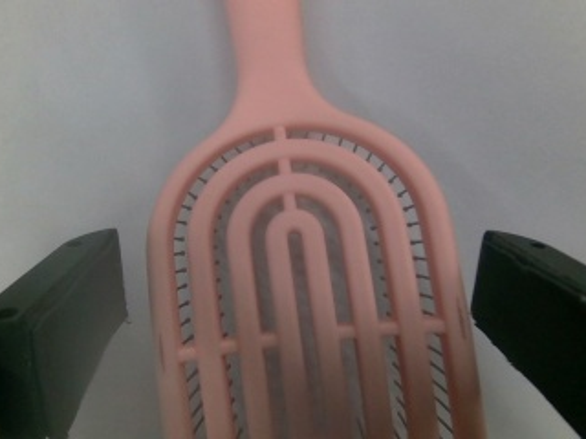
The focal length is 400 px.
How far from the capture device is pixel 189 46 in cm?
13.2

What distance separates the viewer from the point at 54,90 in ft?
0.424

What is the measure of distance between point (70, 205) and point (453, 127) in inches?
5.09

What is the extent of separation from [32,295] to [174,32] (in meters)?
0.104

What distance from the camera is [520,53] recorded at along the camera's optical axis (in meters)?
0.138

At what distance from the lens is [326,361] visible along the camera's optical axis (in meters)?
0.095

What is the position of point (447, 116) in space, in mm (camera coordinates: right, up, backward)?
(51, 34, -135)

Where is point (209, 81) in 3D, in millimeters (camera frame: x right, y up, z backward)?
(-28, 47, -132)

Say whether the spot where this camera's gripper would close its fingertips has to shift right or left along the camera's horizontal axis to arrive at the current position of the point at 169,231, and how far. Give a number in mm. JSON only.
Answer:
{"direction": "left", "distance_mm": 31}

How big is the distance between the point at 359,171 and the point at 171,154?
0.210 feet

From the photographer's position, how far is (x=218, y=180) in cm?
10.2

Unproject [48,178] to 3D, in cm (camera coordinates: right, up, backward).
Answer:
(-8.2, 1.4, -12.7)

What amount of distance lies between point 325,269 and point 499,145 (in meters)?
0.079

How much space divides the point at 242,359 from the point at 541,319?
0.063m

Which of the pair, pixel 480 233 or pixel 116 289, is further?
pixel 480 233

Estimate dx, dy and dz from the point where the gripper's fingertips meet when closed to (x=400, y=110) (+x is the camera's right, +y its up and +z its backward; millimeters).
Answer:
(35, 42, -22)

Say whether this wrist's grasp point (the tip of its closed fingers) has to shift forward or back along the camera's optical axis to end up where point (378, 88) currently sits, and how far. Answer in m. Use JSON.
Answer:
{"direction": "forward", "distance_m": 0.022}

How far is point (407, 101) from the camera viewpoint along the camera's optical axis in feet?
0.443

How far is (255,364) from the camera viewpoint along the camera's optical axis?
3.75 inches

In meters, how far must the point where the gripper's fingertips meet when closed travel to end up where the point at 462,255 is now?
0.058

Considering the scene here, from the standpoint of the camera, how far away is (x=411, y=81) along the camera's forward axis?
0.136 m

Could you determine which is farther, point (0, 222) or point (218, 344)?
point (0, 222)

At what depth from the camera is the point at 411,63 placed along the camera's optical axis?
0.136 m

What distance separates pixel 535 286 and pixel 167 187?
84 mm
